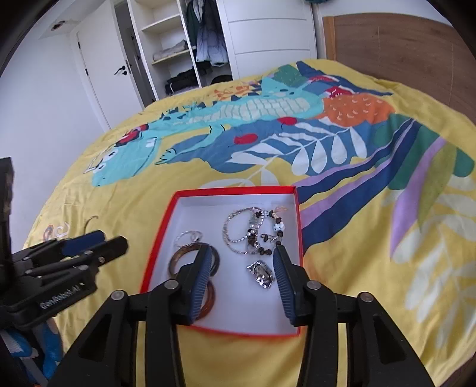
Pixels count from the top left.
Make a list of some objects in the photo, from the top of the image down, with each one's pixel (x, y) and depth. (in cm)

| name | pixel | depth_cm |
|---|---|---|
| silver metal jewelry | [255, 223] | 27.4 |
| silver metal jewelry | [195, 236] | 28.2 |
| silver metal jewelry | [263, 275] | 21.6 |
| red white box | [241, 306] | 20.2 |
| brown bangle | [205, 310] | 20.0 |

